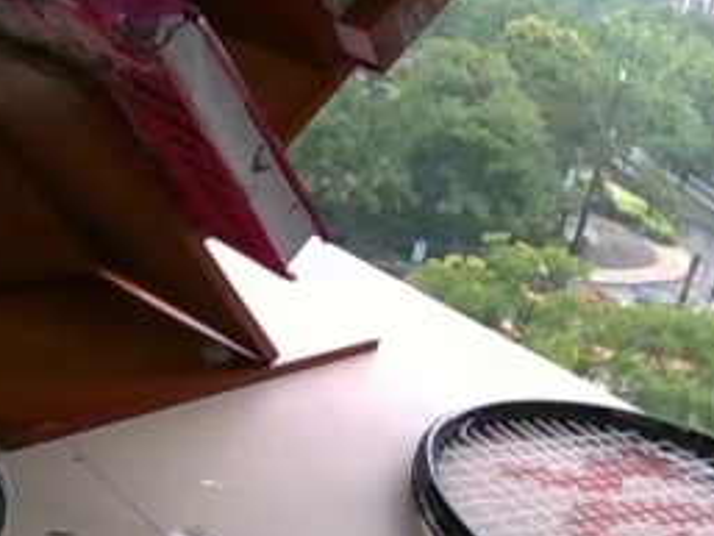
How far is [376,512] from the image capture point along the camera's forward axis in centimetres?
48.7

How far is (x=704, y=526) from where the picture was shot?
19.50 inches

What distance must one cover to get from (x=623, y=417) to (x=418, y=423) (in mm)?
112

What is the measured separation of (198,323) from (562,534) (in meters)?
0.273

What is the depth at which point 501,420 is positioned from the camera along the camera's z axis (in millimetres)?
573

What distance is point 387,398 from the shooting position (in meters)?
0.613

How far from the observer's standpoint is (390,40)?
0.569 metres

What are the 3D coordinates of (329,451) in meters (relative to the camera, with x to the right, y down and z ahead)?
(-0.014, 0.091, 0.538)

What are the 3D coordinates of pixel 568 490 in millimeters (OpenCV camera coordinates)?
(98, 104, 509)

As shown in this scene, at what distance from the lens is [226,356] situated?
616 mm

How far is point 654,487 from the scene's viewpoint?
0.525 meters

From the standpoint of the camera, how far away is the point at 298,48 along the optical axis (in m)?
0.582

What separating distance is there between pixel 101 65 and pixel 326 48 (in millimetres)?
162

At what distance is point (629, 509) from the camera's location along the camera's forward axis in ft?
1.638

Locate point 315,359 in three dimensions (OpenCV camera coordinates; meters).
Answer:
(-0.024, 0.054, 0.641)
